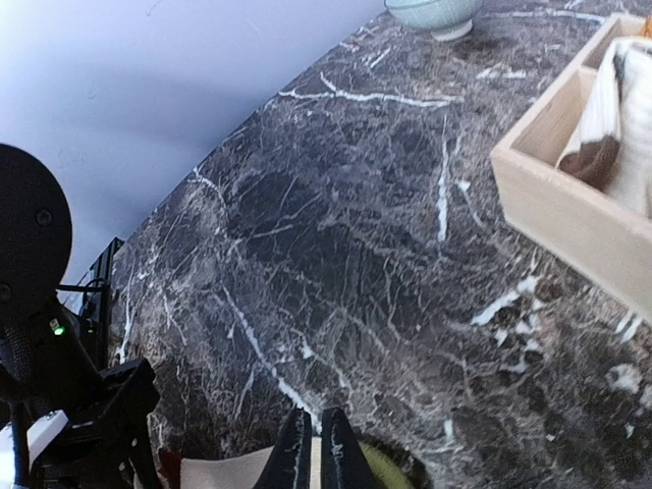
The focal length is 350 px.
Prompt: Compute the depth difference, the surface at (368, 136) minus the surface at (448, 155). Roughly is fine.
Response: about 6 centimetres

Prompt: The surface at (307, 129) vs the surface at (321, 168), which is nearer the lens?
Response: the surface at (321, 168)

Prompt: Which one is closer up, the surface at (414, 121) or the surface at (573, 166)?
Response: the surface at (573, 166)

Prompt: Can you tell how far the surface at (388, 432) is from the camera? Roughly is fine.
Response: about 15 centimetres

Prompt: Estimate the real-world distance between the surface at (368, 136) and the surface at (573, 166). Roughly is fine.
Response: about 19 centimetres

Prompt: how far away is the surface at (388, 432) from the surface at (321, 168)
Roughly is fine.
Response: about 22 centimetres

